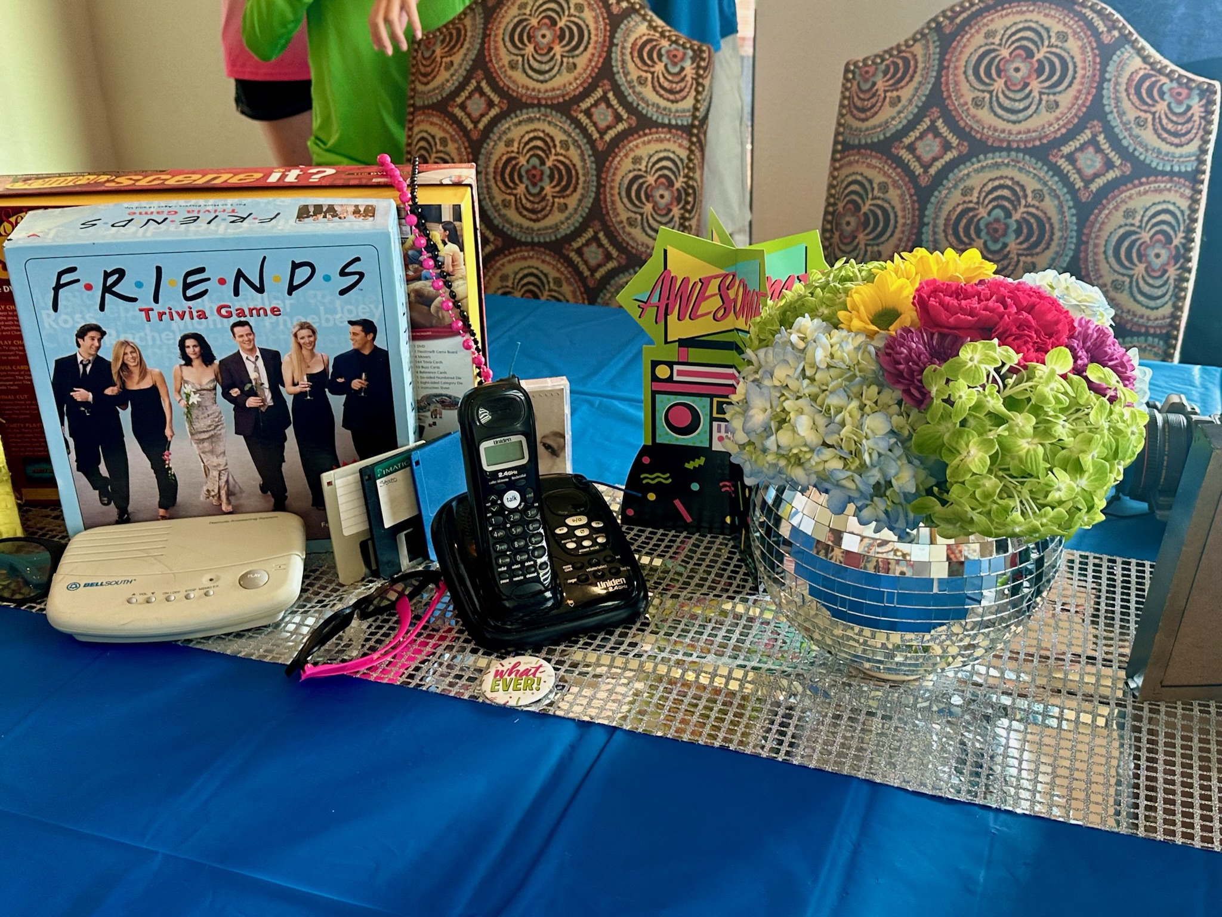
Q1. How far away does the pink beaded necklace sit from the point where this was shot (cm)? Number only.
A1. 116.0

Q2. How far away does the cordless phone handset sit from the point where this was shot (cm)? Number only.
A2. 107.1

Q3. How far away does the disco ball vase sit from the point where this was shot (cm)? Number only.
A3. 96.0

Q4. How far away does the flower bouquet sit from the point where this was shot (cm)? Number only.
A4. 89.6

